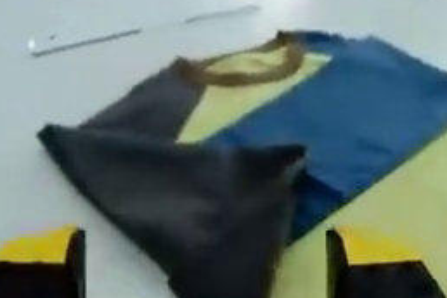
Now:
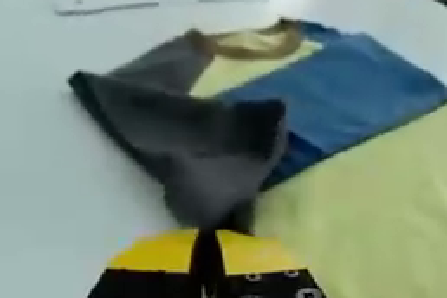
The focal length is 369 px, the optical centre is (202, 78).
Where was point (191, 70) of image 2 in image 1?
[179, 108]
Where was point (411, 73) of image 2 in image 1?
[430, 77]
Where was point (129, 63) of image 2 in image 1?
[108, 108]
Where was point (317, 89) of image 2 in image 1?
[330, 113]
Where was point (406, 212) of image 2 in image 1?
[446, 253]
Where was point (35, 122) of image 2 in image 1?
[7, 190]
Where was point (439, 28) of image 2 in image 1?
out of view
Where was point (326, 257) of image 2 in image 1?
out of view
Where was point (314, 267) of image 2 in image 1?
out of view
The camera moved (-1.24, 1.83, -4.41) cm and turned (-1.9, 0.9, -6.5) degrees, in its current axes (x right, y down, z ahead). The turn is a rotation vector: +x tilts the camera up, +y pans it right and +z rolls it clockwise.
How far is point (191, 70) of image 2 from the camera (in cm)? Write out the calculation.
Same point in image 1: (179, 108)
Lens distortion: small
Without the rotation = (179, 108) rotated by (1.9, -0.9, 6.5) degrees = (171, 93)
Shift in y = 93 - 70 = 23 px
Pixels from centre = 93 - 78 = 15 px
Depth = (focal length * move down - pixels from centre * move ahead) / shift = (369 * 1.83 - 15 * (-4.41)) / 23 = (675.27 - (-66.15)) / 23 = 741.42 / 23 = 32.2 cm
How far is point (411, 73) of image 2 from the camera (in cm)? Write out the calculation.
Same point in image 1: (430, 77)
Lens distortion: too large to triangulate
Estimated depth ≈ 34.7 cm
